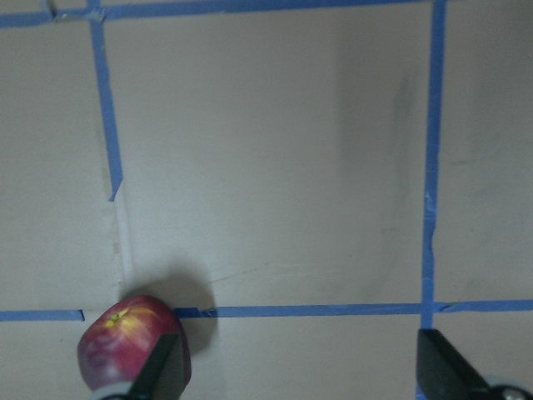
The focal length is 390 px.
What's the distance from the claw tips to the red apple?
About 6.8 in from the red apple.
